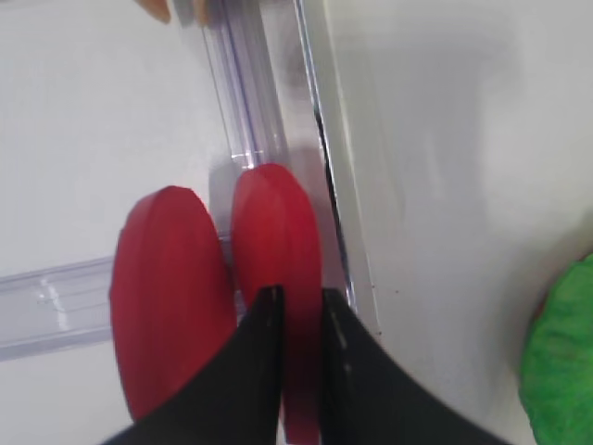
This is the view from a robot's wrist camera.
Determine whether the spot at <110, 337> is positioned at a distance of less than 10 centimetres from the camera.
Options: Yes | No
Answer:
No
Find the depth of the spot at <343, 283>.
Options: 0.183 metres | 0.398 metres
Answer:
0.183 metres
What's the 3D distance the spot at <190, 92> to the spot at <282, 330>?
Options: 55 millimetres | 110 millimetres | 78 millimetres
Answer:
110 millimetres
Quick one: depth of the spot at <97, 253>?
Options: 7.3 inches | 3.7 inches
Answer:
7.3 inches
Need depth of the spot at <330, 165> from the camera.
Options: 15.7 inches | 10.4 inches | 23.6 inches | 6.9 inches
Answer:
6.9 inches
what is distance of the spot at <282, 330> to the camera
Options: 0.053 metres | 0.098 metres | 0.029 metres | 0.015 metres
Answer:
0.098 metres
